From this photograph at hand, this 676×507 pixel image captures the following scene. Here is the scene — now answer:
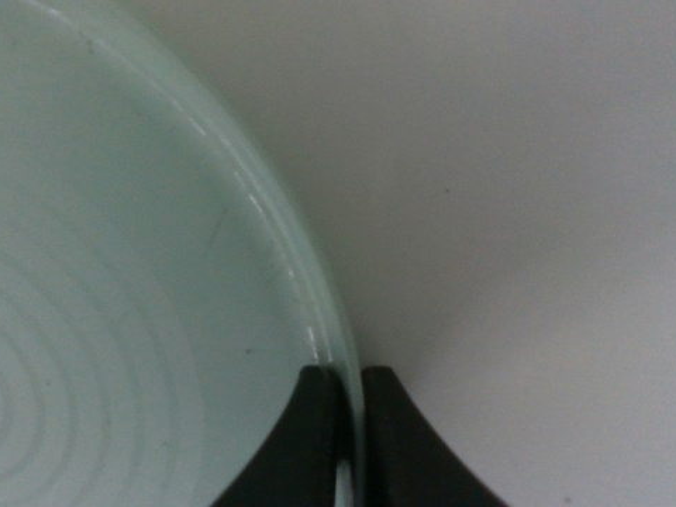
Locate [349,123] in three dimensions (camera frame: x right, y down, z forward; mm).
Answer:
(2, -22, 108)

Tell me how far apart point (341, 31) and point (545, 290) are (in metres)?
0.056

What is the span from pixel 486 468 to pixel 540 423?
0.53 inches

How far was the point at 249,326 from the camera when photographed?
0.374ft

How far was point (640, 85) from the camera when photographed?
10.2cm

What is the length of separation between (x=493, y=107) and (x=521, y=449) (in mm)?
63

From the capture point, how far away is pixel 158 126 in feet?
0.344

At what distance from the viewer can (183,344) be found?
0.116 meters

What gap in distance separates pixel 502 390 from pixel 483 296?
1.9 cm

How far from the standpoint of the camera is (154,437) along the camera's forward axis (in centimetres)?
12.2

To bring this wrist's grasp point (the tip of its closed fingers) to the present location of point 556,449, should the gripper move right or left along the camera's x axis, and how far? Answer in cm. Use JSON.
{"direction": "right", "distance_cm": 4.0}

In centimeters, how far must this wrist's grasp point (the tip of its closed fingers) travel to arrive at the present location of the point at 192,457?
3.0

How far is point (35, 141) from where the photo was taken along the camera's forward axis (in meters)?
0.107

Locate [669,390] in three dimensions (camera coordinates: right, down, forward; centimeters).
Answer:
(5.8, 2.4, 11.6)

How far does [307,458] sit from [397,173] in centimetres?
5.0

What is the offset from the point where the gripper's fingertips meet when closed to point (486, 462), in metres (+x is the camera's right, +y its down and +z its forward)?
(0.028, 0.007, 0.004)

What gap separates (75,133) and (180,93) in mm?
20

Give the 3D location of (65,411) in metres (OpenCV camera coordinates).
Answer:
(-0.054, 0.031, 0.123)

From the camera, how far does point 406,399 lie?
104mm

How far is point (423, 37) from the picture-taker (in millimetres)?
103

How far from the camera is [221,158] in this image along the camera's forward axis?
10.6 cm
